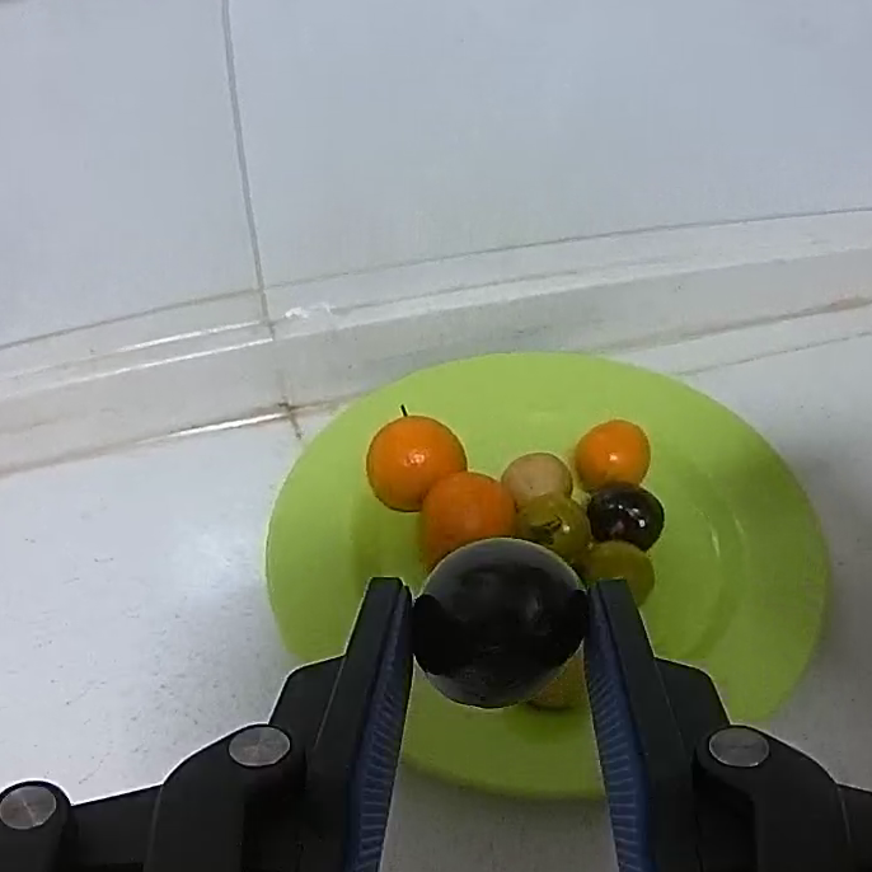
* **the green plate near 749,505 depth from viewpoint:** 31.5 cm
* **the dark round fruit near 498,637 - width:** 2.8 cm
